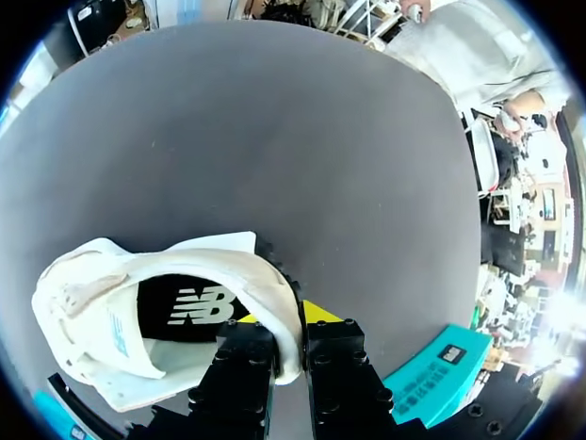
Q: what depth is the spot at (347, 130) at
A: Its depth is about 231 mm.
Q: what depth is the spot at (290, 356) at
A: Its depth is about 81 mm.
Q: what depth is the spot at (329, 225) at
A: Its depth is about 216 mm.
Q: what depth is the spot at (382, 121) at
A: Its depth is about 257 mm.
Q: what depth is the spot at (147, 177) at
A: Its depth is about 153 mm.
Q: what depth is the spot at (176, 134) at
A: Its depth is about 163 mm.
